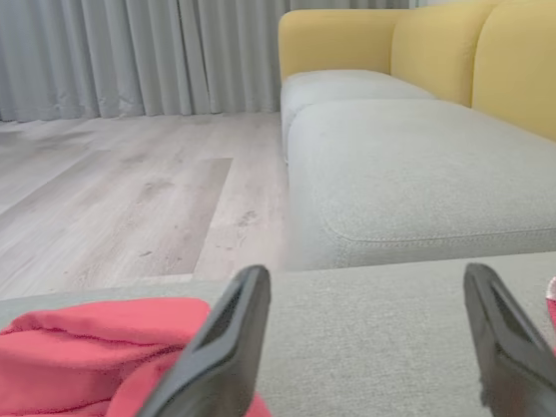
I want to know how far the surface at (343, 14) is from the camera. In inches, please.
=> 106 inches
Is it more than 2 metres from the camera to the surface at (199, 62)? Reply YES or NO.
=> YES
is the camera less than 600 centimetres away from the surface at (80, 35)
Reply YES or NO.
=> YES
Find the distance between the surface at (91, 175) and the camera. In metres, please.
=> 2.23 metres
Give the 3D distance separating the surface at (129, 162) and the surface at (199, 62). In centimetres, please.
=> 140 centimetres
